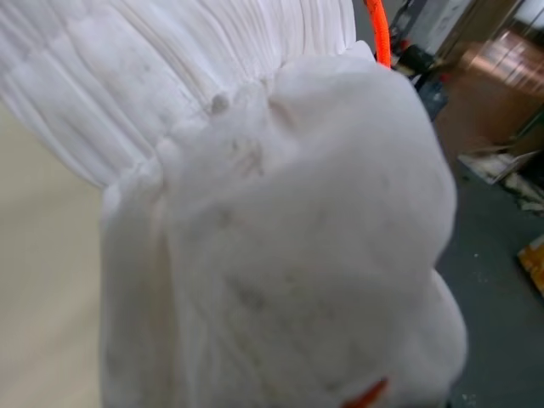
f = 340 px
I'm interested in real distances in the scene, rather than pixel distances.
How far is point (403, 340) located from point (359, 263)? approx. 0.020 m
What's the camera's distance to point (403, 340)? approx. 0.071 m
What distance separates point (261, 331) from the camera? approx. 0.066 m
